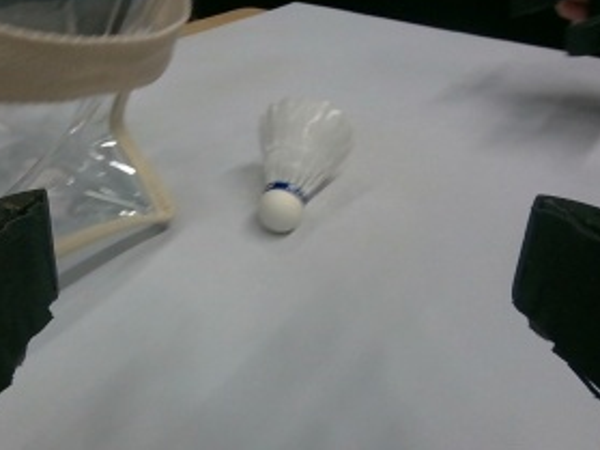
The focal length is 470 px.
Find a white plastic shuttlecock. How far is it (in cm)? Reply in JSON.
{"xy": [306, 130], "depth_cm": 28.3}
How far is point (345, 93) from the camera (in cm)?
44.1
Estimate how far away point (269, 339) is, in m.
0.210
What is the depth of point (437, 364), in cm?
20.1
